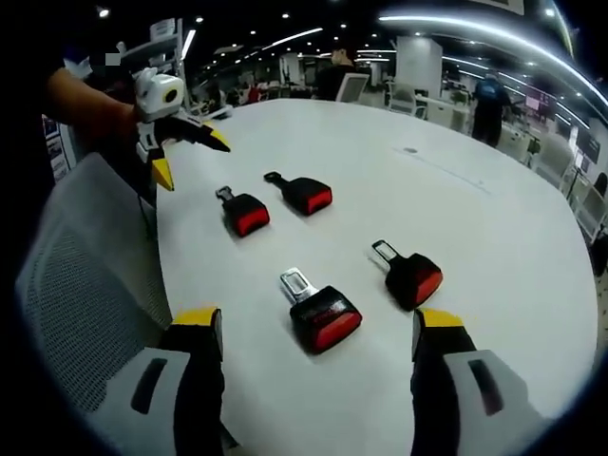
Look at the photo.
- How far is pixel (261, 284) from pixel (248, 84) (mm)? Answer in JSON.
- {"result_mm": 6158}
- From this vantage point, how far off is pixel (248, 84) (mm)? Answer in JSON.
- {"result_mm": 4490}
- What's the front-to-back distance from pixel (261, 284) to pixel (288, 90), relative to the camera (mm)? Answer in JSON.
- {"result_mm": 3863}
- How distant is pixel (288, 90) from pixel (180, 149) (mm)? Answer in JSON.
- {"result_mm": 4495}
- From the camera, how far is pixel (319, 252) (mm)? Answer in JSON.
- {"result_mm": 251}
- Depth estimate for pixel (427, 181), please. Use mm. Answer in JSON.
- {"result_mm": 396}
